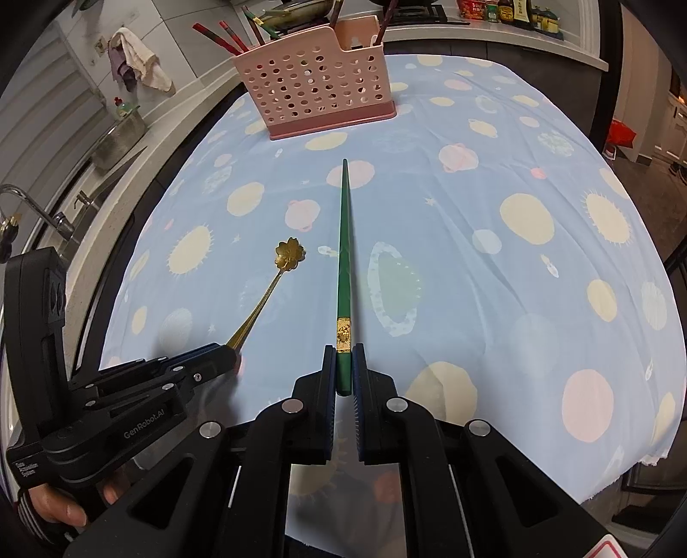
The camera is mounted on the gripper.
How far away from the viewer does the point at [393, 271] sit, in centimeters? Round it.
19 centimeters.
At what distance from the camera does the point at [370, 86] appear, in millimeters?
256 millimeters.
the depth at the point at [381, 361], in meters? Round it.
0.16 meters.
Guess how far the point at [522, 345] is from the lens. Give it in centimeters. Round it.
14 centimeters.
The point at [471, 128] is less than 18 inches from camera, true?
Yes.
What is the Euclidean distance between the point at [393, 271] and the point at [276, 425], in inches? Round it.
6 inches.
